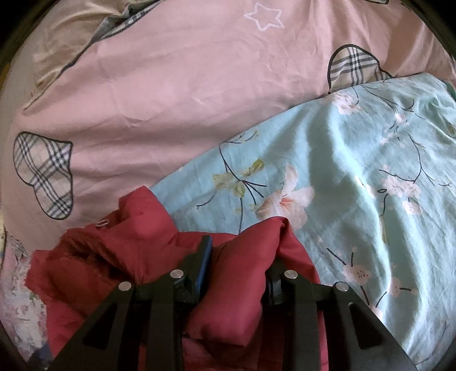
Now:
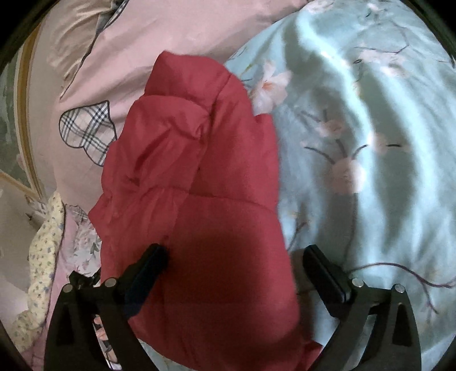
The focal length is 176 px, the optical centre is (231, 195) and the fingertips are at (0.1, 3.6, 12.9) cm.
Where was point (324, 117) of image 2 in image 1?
[351, 261]
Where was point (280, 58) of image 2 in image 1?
[304, 166]
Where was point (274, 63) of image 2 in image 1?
[297, 173]
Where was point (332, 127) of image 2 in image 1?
[359, 273]
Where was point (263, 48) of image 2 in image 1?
[280, 142]
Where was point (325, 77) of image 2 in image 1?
[358, 214]
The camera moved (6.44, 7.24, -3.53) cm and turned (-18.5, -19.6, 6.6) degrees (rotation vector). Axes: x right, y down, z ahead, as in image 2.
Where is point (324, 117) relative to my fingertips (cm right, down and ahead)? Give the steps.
Match in image 1: (351, 261)
Lens distortion: too large to triangulate
Estimated depth ≈ 11.9 cm
Right of the camera ≈ 7.6 cm
Down from the camera ≈ -6.4 cm
Offset = (right, down, depth) - fingertips = (7.6, -6.4, 11.9) - (0.1, 3.6, 12.9) = (7.5, -10.0, -1.0) cm
Between the fingers? no
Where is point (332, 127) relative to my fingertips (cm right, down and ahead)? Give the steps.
Match in image 1: (359, 273)
Lens distortion: too large to triangulate
Estimated depth ≈ 11.2 cm
Right of the camera ≈ 7.8 cm
Down from the camera ≈ -5.2 cm
Offset = (right, down, depth) - fingertips = (7.8, -5.2, 11.2) - (0.1, 3.6, 12.9) = (7.7, -8.8, -1.7) cm
Between the fingers? no
